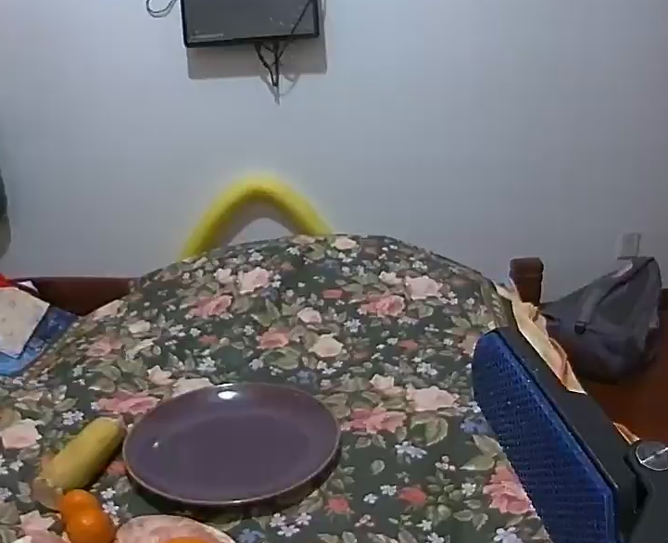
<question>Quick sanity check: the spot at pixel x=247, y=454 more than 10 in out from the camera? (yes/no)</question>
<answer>Yes.</answer>
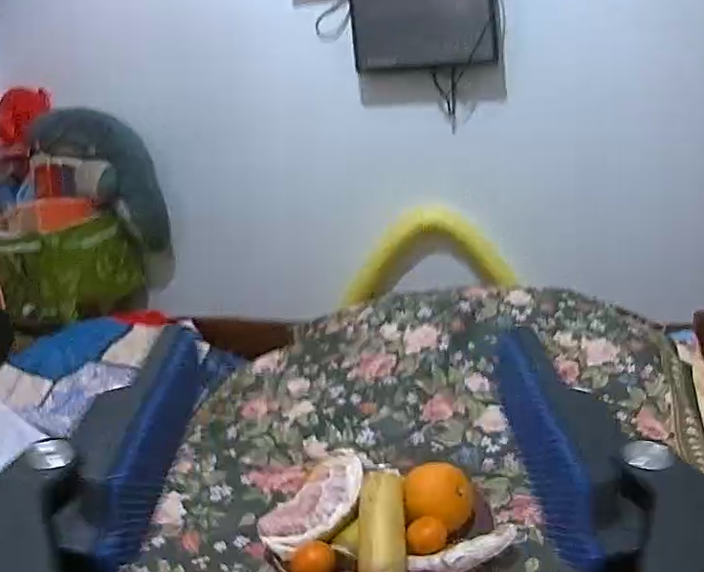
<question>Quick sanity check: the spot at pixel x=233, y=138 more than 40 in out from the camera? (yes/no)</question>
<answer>Yes.</answer>
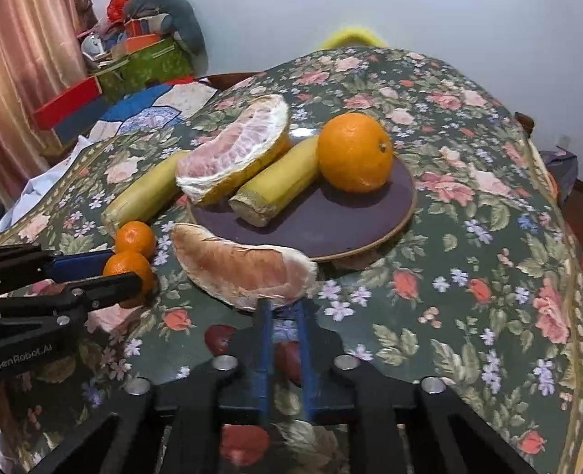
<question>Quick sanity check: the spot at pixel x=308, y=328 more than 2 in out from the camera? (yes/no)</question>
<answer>Yes.</answer>
